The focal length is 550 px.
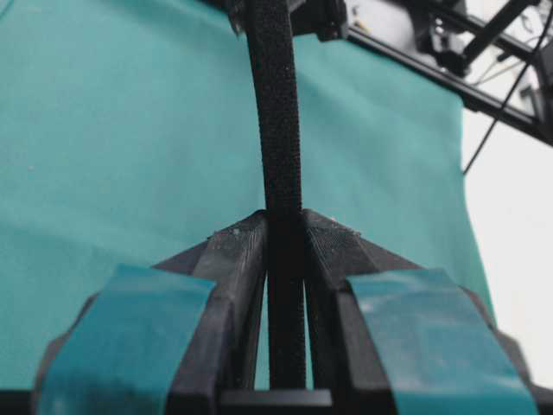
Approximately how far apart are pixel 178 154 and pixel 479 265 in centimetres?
28.7

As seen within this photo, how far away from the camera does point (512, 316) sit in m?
0.483

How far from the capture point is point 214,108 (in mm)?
462

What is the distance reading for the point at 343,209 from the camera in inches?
18.16

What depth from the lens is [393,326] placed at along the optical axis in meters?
0.071

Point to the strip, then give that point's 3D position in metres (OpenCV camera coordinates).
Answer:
(278, 156), at (0.003, -0.012, 0.140)

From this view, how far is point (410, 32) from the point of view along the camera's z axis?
688 millimetres

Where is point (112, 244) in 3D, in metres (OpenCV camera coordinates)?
(-0.101, 0.027, 0.358)

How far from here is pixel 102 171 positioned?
38.4cm

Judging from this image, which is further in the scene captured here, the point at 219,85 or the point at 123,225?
the point at 219,85

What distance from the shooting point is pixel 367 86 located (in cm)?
57.0

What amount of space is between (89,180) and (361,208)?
8.84 inches

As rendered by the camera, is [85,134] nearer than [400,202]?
Yes

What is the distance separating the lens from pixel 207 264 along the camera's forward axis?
0.101 m

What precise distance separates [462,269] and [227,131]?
0.238 metres

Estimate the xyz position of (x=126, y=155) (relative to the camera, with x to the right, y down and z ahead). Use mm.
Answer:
(-102, -35, 399)

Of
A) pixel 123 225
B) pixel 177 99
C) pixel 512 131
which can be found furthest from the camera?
pixel 512 131
